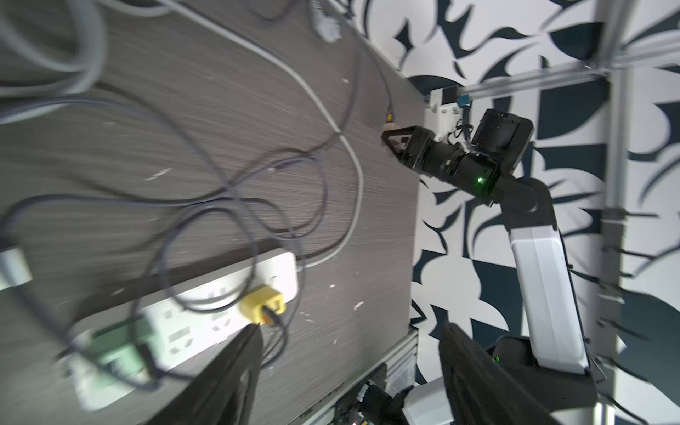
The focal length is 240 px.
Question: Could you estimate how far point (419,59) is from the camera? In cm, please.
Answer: That's 63.6 centimeters.

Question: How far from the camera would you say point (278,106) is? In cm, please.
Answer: It's about 36.6 centimeters away.

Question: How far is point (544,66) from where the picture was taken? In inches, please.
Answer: 24.5 inches from the camera.

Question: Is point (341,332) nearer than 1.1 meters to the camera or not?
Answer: Yes

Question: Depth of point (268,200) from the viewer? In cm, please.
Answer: The camera is 36.1 centimeters from point (268,200).

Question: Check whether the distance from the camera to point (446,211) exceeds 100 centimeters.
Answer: No

